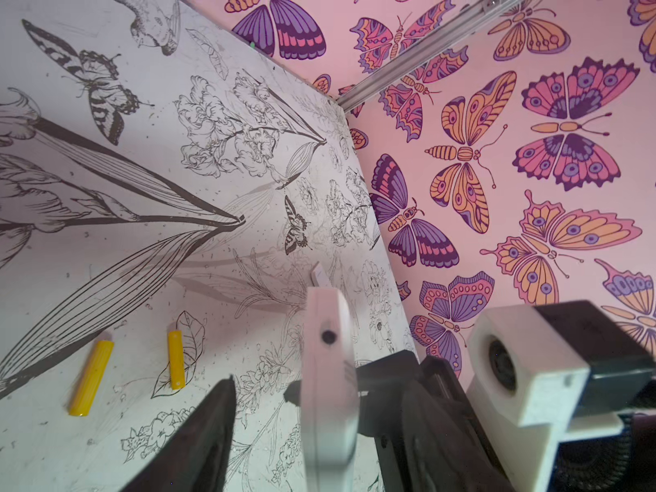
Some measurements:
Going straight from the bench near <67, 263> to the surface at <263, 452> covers 23.4 cm.
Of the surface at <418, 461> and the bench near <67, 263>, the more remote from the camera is the bench near <67, 263>.
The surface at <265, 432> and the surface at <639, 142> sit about 76.4 cm from each other.
